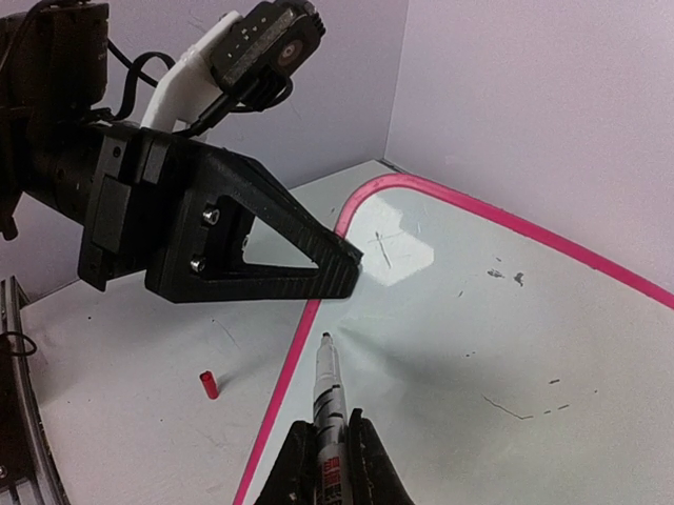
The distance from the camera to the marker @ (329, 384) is 11.2 cm.
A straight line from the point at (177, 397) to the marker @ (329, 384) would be 29.5 cm long.
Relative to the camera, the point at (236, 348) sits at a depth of 39.0 cm.
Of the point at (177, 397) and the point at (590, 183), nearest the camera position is the point at (177, 397).
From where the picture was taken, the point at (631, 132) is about 37.4 cm away.
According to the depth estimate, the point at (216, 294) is 14.9 cm from the camera.
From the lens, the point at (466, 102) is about 57.8 cm away.
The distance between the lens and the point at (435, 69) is 59.6 cm.
